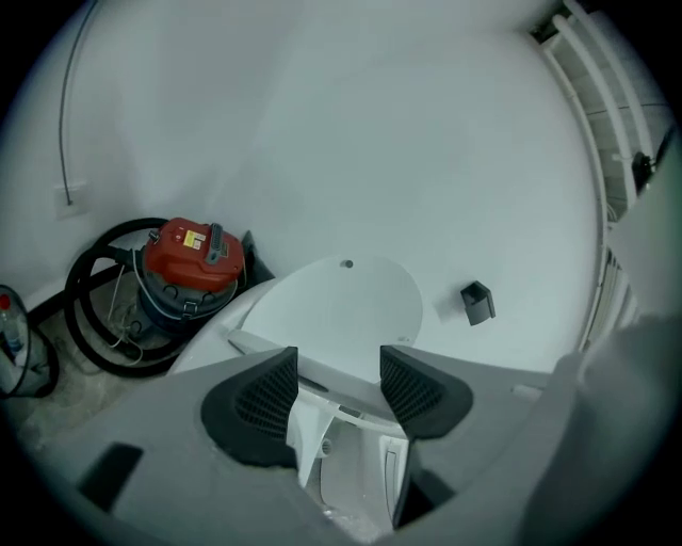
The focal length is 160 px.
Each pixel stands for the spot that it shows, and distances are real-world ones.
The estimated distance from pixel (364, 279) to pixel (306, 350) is 22.4 cm.
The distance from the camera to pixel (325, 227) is 63.0 cm.
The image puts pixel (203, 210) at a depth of 63.3 cm.
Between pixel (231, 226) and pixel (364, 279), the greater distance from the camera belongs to pixel (231, 226).
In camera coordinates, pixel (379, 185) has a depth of 55.4 cm.
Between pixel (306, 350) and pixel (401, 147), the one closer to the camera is pixel (306, 350).
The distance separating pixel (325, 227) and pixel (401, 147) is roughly 42.5 cm.
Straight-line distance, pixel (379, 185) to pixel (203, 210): 83.7 cm.
